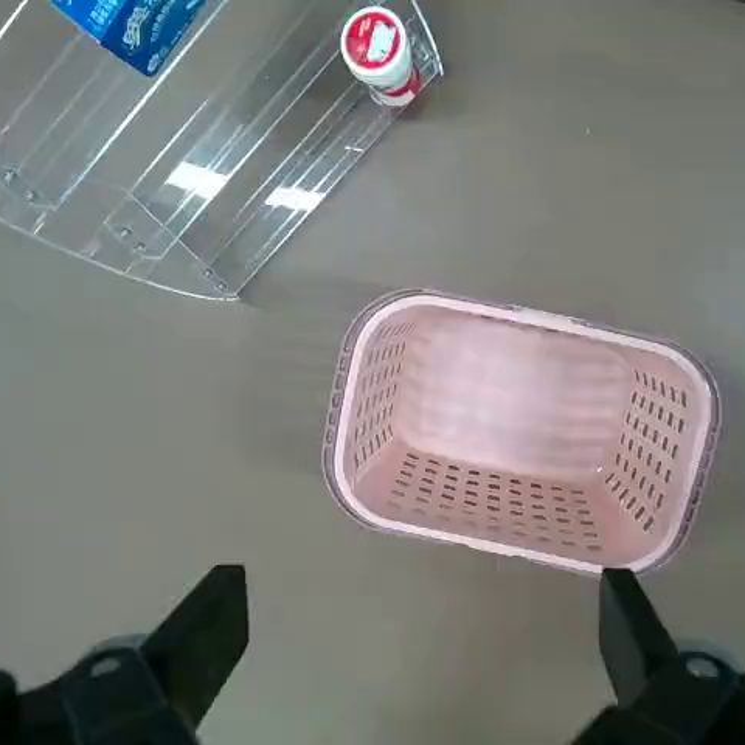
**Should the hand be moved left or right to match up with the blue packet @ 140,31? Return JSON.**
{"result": "left"}

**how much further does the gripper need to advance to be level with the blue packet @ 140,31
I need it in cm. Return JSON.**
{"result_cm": 25.4}

